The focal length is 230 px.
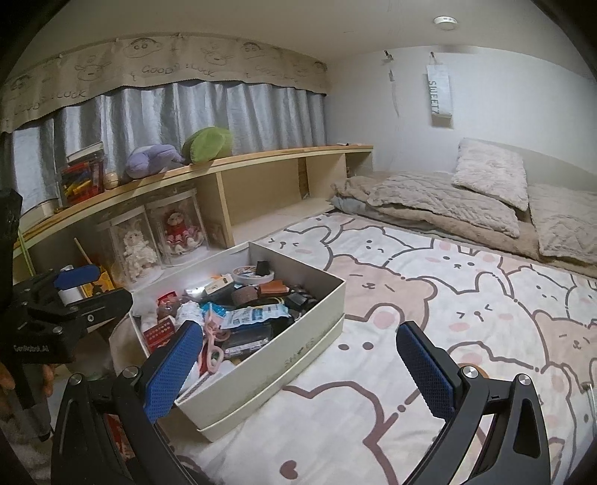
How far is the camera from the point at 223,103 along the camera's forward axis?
0.828 meters

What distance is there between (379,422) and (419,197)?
817mm

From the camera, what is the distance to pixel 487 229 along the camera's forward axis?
0.650 m

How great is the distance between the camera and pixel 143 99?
1.840ft

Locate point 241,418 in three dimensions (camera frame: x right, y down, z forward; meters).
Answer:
(-0.080, 0.219, 0.249)

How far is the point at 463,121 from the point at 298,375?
1.329m

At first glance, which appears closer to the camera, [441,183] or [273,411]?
[273,411]

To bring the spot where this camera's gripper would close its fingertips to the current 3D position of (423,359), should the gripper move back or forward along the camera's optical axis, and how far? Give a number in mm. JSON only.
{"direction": "back", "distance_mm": 50}

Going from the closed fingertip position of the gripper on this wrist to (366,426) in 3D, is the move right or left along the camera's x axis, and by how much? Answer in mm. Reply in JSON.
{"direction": "right", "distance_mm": 86}

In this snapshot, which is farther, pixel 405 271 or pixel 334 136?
pixel 334 136

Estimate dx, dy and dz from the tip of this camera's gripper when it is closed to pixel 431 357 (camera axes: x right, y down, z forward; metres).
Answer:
(0.051, 0.004, -0.054)

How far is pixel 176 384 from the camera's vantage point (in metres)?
0.074

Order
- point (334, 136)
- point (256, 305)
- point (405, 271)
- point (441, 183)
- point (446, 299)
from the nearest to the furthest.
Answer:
point (256, 305), point (446, 299), point (405, 271), point (441, 183), point (334, 136)

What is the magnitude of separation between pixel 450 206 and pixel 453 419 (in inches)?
36.09

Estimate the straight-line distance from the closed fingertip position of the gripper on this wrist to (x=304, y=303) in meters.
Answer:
0.228

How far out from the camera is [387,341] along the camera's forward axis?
1.261 feet

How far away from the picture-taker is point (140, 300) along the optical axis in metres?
0.318

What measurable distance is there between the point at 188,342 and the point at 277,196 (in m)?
1.094

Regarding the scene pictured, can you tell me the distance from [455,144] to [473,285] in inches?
34.94

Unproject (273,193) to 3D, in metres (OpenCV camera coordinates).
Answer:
(-0.136, -0.311, 1.106)

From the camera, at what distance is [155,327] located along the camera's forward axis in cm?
29.5

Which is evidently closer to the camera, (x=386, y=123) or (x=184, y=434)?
(x=184, y=434)

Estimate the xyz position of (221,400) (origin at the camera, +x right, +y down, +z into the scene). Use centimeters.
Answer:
(-9.0, 16.4, 21.5)

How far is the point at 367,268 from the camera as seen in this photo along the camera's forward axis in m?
0.623

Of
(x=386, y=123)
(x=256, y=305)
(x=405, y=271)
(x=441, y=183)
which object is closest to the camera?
(x=256, y=305)

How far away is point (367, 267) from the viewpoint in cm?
62.6

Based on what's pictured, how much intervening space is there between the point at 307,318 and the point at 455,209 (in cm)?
77.6
